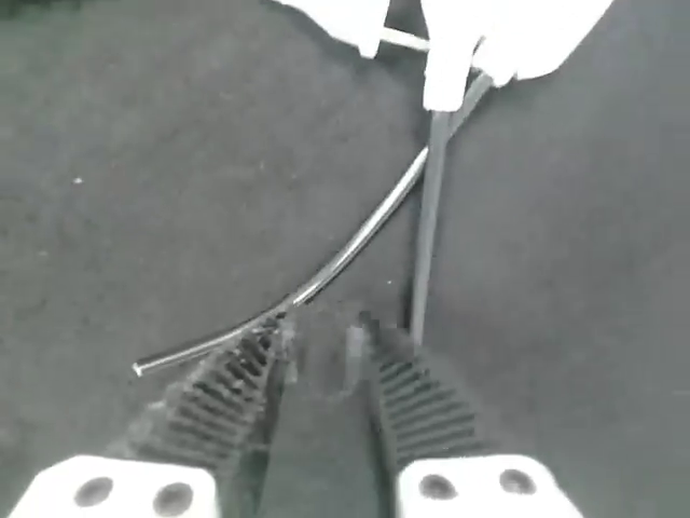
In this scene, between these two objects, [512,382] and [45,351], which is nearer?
[45,351]

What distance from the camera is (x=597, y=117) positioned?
0.154 metres

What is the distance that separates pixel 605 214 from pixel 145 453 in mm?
152

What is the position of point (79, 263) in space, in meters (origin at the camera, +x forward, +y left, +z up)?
(0.142, 0.075, -0.004)

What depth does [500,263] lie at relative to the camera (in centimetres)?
16.1

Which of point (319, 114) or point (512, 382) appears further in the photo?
point (512, 382)

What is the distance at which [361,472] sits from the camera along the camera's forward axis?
6.74 inches

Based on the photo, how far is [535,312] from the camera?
16.7 cm

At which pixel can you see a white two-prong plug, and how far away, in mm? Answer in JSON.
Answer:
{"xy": [454, 54], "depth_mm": 129}

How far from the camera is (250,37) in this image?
0.135 m

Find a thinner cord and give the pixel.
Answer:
[325,275]

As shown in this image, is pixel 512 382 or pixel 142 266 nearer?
pixel 142 266

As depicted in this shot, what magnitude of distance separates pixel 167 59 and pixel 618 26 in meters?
0.133

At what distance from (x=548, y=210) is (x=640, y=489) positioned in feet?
0.399

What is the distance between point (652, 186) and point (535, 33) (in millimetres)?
71

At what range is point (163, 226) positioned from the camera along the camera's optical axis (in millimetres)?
143

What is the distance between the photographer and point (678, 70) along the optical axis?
0.155 metres

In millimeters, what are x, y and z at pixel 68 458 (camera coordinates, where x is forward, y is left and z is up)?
(155, 85, -65)

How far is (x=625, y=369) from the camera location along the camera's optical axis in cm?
17.7
